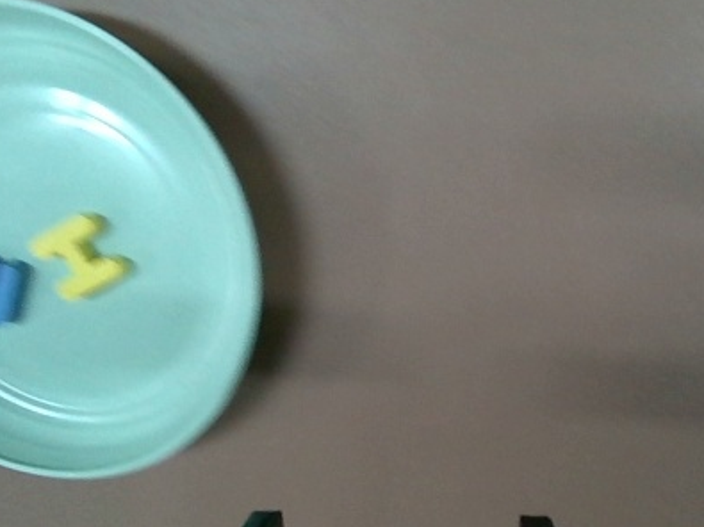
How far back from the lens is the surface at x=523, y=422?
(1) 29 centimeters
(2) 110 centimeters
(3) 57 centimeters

(1) 29 centimeters

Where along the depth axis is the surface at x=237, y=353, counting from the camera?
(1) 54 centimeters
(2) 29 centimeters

(2) 29 centimeters

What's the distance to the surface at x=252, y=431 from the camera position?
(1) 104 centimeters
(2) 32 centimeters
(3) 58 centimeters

(2) 32 centimeters

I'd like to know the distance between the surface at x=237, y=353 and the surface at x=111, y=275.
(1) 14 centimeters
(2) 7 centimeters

(2) 7 centimeters

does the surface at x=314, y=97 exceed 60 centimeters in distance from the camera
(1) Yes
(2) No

(2) No

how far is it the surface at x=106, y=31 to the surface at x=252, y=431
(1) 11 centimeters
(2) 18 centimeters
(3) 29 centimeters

(2) 18 centimeters

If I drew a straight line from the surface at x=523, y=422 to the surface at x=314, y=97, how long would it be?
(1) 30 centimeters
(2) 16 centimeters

(2) 16 centimeters

